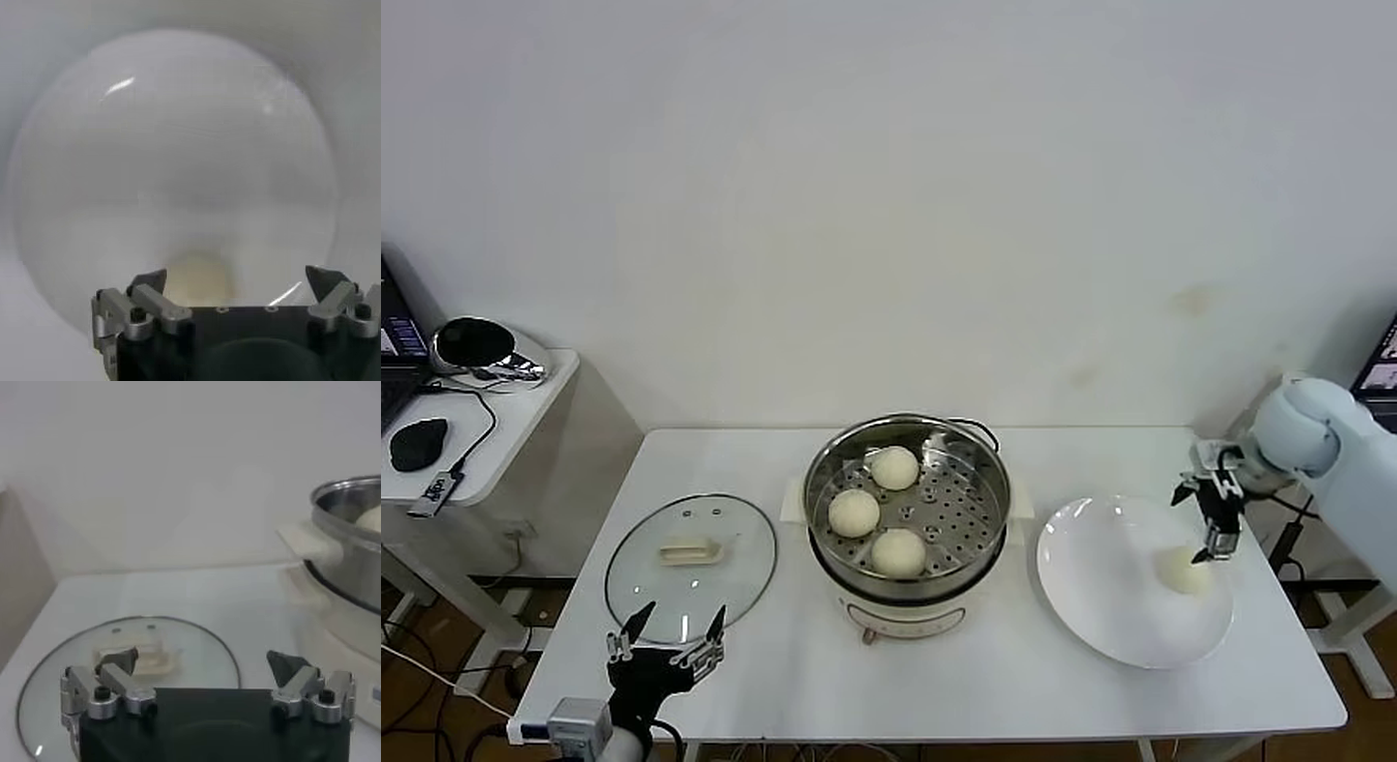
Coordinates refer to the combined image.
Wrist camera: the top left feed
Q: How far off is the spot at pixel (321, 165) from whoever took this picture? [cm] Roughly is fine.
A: 35 centimeters
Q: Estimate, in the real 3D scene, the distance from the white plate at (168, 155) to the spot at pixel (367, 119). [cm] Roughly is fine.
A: 23 centimeters
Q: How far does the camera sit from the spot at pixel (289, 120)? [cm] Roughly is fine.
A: 34 centimeters
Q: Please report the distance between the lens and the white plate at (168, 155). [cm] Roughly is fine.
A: 34 centimeters
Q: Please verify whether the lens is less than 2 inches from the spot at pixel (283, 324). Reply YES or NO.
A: NO
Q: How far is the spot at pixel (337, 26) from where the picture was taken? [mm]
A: 371 millimeters
